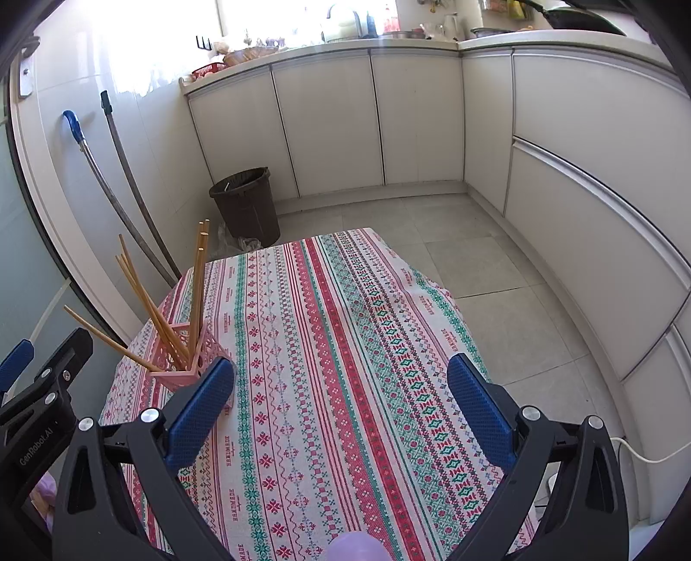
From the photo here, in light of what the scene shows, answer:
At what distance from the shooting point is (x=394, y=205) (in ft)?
3.96

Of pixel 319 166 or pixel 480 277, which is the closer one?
pixel 480 277

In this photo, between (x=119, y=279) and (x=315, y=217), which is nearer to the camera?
(x=119, y=279)

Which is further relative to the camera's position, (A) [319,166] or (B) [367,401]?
(A) [319,166]

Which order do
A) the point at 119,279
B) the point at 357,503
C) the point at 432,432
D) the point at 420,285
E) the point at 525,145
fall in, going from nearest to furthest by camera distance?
the point at 357,503
the point at 432,432
the point at 420,285
the point at 119,279
the point at 525,145

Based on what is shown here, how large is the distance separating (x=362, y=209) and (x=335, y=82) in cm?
60.6

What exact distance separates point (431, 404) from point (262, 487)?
216 mm

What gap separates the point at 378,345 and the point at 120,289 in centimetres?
64.4

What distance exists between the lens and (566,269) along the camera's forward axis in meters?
0.55

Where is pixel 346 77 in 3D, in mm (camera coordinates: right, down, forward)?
(22, -842, 836)

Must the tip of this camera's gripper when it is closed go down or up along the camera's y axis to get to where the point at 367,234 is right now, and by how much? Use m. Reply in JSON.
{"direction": "up", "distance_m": 0.144}

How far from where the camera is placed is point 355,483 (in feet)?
0.72

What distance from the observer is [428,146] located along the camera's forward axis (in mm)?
1043

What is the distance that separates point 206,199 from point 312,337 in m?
1.00

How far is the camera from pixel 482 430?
71mm

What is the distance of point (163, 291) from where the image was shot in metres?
0.71

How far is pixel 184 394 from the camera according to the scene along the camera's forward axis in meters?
0.07

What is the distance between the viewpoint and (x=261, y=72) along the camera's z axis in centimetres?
79.5

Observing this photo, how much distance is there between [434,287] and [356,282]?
0.13 meters

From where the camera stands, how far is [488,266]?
80.9 cm

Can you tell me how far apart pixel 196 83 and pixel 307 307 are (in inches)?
44.59

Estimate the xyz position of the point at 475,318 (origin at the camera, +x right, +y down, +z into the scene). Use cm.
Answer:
(37.1, 9.1, 66.7)

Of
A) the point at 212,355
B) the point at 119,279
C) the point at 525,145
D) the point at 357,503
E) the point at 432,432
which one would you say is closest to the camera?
the point at 357,503

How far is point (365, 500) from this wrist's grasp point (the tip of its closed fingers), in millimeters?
197

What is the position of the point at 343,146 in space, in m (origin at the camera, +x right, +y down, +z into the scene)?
(0.011, -0.605, 1.049)

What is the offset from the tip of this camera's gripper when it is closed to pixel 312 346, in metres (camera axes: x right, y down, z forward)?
(-0.041, 0.049, 0.235)

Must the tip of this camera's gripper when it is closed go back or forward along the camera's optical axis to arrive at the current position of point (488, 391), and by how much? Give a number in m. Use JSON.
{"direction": "back", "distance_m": 0.054}
